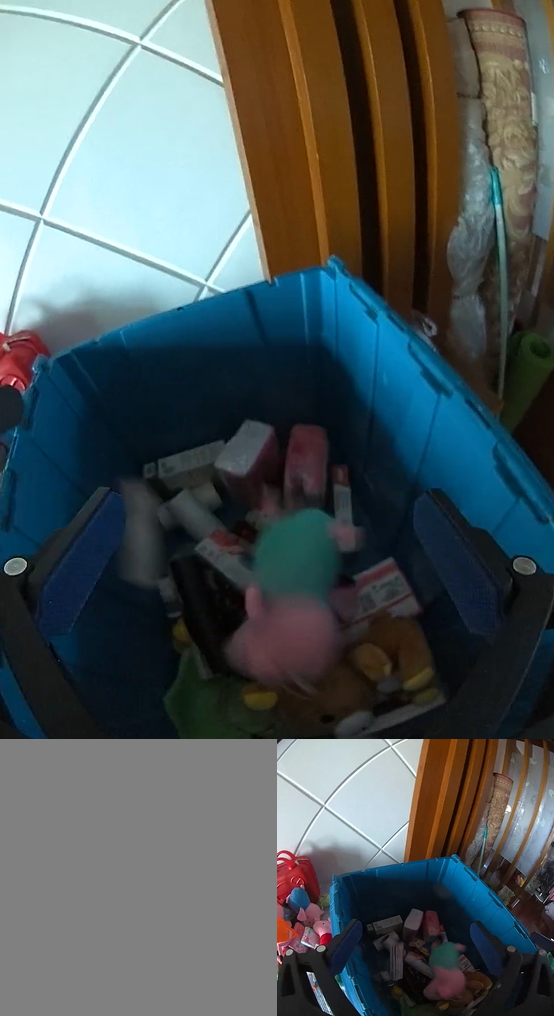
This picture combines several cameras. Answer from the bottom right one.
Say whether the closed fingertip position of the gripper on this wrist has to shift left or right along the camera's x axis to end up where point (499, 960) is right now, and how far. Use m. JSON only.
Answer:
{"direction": "right", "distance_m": 0.054}

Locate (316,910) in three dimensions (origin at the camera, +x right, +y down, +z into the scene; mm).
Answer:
(-436, 139, 446)

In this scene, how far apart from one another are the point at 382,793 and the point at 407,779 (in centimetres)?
15.0

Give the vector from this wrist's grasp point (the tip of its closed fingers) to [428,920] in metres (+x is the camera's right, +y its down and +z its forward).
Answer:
(0.052, 0.129, 0.368)

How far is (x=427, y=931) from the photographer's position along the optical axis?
471 millimetres

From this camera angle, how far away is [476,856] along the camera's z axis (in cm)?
101.3

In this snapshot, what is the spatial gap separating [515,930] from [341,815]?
0.82 m

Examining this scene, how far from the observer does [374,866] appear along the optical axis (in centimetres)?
81.3

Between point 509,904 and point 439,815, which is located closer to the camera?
point 439,815

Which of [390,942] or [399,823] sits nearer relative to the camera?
[390,942]

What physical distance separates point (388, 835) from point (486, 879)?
3.908ft

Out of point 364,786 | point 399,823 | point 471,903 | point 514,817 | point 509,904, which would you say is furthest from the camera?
point 509,904

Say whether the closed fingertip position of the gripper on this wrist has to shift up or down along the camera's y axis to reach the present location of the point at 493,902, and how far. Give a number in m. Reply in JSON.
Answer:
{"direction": "down", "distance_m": 0.030}

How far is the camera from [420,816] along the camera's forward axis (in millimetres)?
617

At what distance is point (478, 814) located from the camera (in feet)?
2.42

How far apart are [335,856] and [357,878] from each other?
0.42 meters

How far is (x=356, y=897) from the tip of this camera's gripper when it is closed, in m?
0.29

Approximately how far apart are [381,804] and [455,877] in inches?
20.00

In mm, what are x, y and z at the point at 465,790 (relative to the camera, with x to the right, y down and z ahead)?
(274, -485, 576)

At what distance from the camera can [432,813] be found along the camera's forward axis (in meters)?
0.64

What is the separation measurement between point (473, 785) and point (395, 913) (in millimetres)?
791

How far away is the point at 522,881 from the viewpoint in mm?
2363

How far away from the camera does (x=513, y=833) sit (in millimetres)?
944

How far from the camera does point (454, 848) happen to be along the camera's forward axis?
0.84 metres

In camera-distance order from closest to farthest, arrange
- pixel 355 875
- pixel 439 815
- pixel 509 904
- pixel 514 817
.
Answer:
pixel 355 875
pixel 439 815
pixel 514 817
pixel 509 904

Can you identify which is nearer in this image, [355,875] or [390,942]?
[355,875]

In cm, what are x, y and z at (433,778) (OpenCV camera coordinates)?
(8.8, -47.9, 50.0)
